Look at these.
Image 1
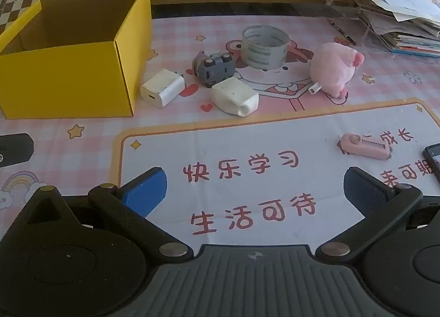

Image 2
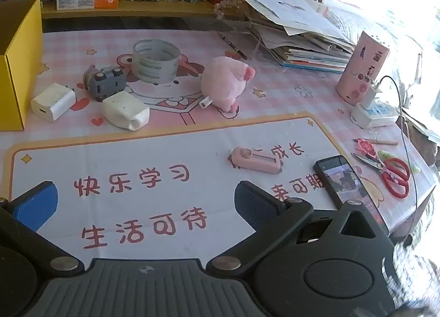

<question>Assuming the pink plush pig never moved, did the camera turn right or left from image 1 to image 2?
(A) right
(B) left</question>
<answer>(A) right</answer>
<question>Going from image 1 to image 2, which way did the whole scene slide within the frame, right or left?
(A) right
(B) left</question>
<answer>(B) left</answer>
